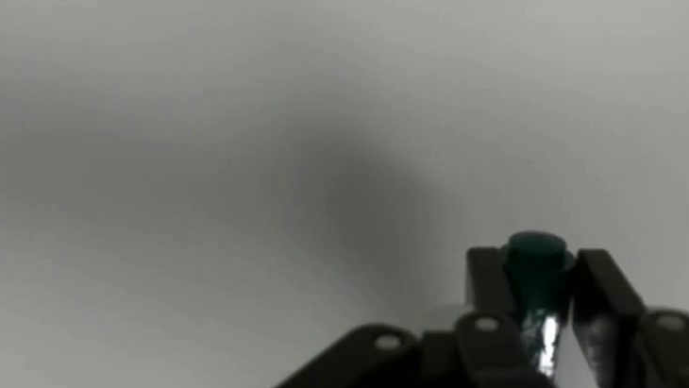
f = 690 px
**Question:** From this vantage point, how far off is the surface at [234, 209]?
1) 10.0 cm 2) 19.9 cm 3) 14.1 cm
**Answer:** 2

**Question:** What's the camera depth reading for the surface at [395, 28]?
1) 8.7 cm 2) 19.2 cm 3) 5.9 cm 4) 12.9 cm
**Answer:** 2

**Question:** Depth reading at the surface at [528, 187]?
1) 44.6 cm 2) 29.5 cm 3) 19.6 cm
**Answer:** 3

**Question:** Does the surface at [299, 171] fall at a range of less than 10 cm from the camera?
1) Yes 2) No
**Answer:** 2

**Question:** how far is it the surface at [234, 209] to the surface at [395, 28]
1) 10.8 cm 2) 6.7 cm 3) 4.2 cm 4) 2.6 cm
**Answer:** 2

